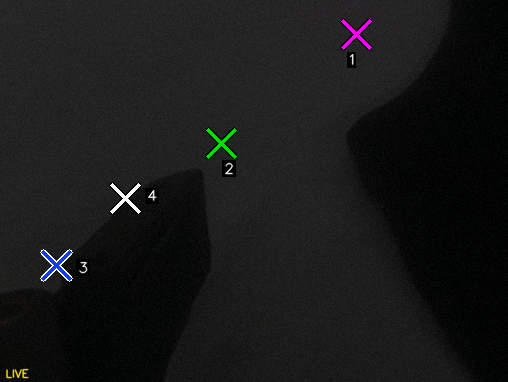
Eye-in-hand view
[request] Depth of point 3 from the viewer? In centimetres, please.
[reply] about 11.8 centimetres
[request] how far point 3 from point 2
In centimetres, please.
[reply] about 4.8 centimetres
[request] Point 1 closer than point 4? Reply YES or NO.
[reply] NO
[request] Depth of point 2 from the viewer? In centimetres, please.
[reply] about 13.0 centimetres
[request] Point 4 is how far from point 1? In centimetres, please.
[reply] about 8.4 centimetres
